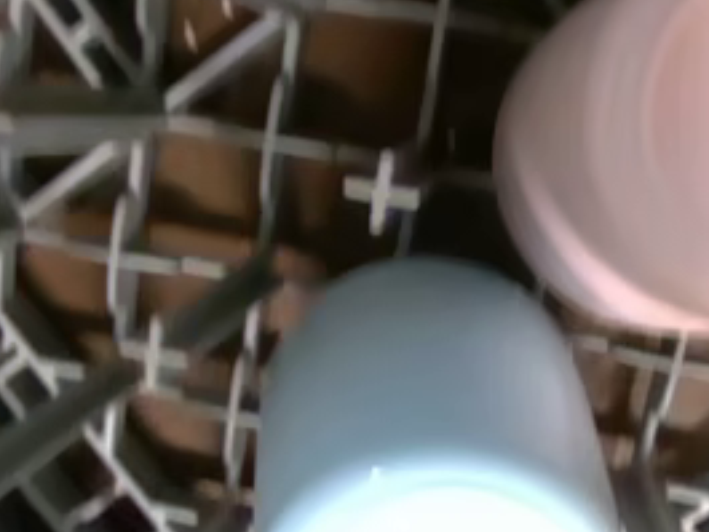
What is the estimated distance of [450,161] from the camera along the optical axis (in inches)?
9.10

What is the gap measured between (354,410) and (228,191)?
0.12 metres

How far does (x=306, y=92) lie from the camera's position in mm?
239

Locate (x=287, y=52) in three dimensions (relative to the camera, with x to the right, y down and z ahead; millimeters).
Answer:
(-17, -55, 227)

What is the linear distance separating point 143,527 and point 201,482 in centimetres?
2.2

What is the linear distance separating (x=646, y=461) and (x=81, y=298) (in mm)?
169

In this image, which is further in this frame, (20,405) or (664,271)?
(20,405)

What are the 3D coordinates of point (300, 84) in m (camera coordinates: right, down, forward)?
(-0.014, -0.048, 0.236)

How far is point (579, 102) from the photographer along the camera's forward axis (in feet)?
0.40

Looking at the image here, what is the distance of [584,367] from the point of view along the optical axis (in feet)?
0.78

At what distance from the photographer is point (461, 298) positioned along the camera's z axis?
16.7 cm

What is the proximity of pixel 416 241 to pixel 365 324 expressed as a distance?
0.07m

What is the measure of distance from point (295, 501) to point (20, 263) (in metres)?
0.16

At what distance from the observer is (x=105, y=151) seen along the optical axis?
237mm

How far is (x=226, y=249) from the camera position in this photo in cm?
25.1

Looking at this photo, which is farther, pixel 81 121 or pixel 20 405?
pixel 20 405

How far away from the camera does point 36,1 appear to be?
233 mm

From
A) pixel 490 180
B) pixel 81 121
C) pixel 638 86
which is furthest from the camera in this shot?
pixel 490 180

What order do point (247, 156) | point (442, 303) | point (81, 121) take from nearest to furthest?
point (442, 303)
point (81, 121)
point (247, 156)

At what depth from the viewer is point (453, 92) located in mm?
230

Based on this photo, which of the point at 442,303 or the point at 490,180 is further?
the point at 490,180

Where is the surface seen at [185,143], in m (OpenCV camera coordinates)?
(-0.046, -0.034, 0.246)

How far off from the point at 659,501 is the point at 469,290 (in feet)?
0.29
